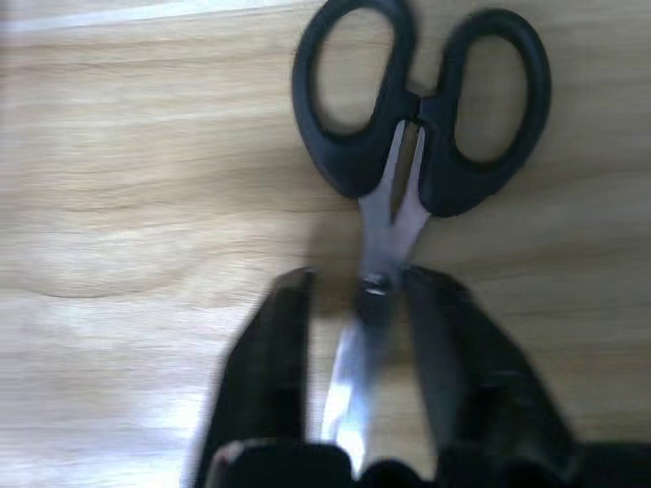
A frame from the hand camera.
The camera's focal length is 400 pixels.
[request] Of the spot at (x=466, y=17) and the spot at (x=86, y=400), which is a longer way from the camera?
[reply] spot at (x=86, y=400)
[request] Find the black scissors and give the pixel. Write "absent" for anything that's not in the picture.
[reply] (x=419, y=153)
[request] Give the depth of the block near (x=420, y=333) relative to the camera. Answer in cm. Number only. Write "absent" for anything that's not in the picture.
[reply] absent
